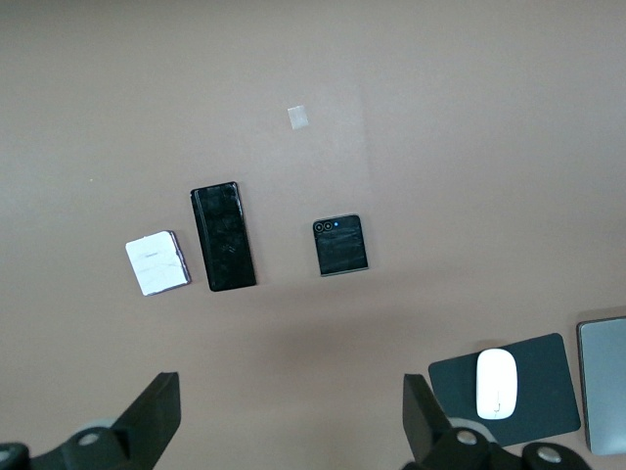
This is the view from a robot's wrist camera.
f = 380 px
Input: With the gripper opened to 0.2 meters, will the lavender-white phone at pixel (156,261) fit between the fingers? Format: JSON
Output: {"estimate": true}
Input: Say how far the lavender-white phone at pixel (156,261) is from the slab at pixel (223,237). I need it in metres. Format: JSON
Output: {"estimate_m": 0.106}
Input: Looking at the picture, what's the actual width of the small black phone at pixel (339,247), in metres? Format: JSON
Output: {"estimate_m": 0.072}
